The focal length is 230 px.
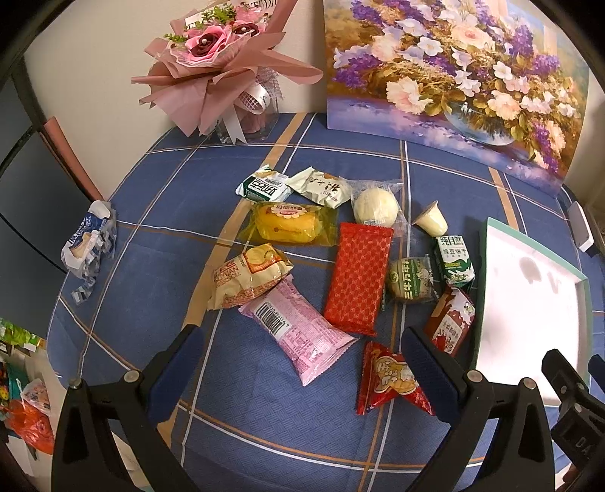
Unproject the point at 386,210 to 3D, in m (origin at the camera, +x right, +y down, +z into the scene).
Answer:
(0.099, -0.057, 0.252)

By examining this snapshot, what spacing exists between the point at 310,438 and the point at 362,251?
19.9 cm

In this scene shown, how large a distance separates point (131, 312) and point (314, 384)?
0.263 meters

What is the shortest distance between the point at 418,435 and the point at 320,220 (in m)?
0.261

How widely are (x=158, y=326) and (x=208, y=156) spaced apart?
1.114 feet

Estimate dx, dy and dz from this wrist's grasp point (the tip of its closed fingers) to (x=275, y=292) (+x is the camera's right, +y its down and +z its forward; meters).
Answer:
(-0.025, -0.003, 0.092)

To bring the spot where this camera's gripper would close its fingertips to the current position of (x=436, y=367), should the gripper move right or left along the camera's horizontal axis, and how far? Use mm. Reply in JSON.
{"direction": "right", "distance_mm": 52}

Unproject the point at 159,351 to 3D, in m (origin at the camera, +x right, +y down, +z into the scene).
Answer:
(-0.174, 0.111, 0.229)

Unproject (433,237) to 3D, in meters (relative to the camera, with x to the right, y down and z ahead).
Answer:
(0.161, -0.027, 0.249)

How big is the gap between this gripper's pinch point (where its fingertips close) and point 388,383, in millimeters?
110

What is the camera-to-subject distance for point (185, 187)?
37.2 centimetres

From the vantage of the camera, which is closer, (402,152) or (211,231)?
(211,231)

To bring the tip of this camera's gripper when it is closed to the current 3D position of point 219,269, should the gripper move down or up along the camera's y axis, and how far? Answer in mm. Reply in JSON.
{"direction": "up", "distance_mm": 25}

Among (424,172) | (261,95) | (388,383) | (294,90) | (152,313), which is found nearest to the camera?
(388,383)

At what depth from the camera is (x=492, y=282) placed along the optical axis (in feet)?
0.729

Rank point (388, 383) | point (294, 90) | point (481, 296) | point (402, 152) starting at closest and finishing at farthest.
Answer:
1. point (388, 383)
2. point (481, 296)
3. point (402, 152)
4. point (294, 90)

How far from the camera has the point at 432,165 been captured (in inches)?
13.35

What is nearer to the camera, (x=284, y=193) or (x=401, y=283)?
(x=401, y=283)

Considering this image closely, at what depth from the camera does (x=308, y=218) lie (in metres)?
0.258

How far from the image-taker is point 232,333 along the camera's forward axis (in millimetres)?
236

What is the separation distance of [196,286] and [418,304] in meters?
0.264

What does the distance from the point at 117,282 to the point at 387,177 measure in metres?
0.461

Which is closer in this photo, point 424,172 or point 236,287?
point 236,287

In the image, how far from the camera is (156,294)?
0.268 metres

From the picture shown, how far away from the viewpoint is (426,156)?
0.352m

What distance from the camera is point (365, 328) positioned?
21.3cm

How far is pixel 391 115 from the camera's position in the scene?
1.148ft
